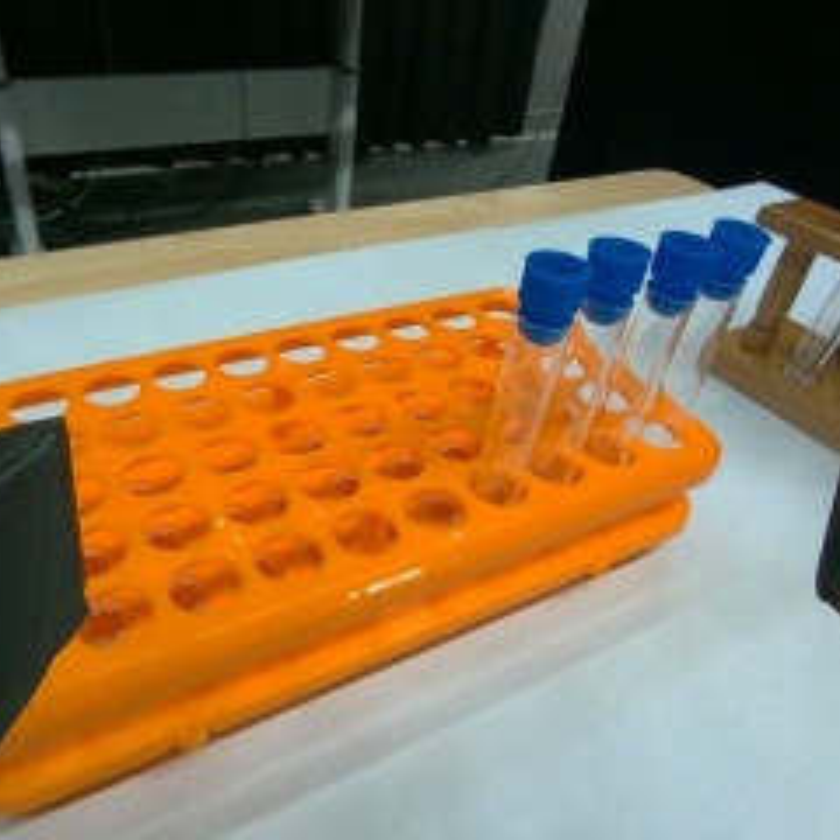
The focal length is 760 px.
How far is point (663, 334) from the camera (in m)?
0.216
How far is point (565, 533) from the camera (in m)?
0.226
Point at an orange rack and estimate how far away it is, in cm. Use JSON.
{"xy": [299, 551], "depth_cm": 20.3}
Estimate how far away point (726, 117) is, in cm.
123.1
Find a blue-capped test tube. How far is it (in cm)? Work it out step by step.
Pixel: (554, 271)
Endpoints: (501, 370), (556, 384)
Size in the image = sqrt((556 - 501)^2 + (384 - 370)^2) = 57 px
Real size: about 1.5 cm
Depth = focal length * real size / size in the image = 760 * 1.5 / 57 = 20.0 cm
